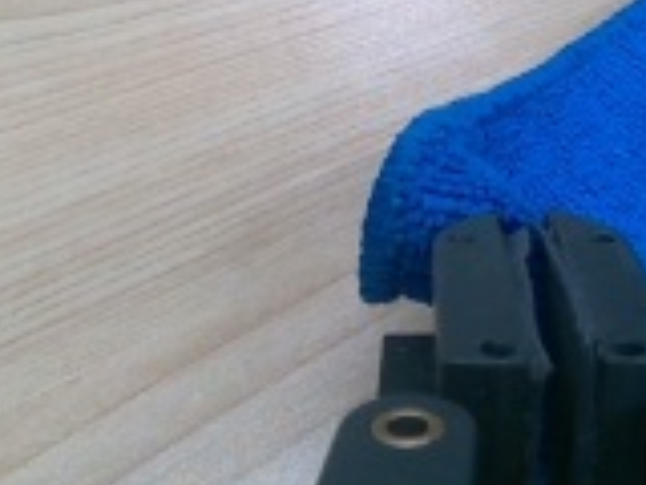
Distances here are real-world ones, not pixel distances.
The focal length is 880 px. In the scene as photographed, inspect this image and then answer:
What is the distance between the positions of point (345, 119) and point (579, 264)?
8.8cm

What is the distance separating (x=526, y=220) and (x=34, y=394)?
81 mm

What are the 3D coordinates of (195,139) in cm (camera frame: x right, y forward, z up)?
(-2.4, 17.1, 2.0)

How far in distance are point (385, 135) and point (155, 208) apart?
45 millimetres

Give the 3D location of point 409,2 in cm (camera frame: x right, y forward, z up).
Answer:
(1.9, 19.1, 5.3)

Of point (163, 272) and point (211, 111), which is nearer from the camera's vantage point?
point (163, 272)

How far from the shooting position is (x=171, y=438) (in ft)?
0.449

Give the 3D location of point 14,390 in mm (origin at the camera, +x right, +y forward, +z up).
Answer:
(-47, 143, -23)

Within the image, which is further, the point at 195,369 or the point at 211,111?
the point at 211,111

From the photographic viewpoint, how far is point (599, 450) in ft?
0.246

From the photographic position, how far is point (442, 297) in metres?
0.088

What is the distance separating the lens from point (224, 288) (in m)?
0.152

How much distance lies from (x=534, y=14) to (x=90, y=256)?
10.5cm

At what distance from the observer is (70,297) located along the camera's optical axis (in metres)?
0.153

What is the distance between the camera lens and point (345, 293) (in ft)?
0.491

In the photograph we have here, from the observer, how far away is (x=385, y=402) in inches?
2.94

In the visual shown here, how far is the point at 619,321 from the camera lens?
3.14 inches

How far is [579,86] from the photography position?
147 millimetres
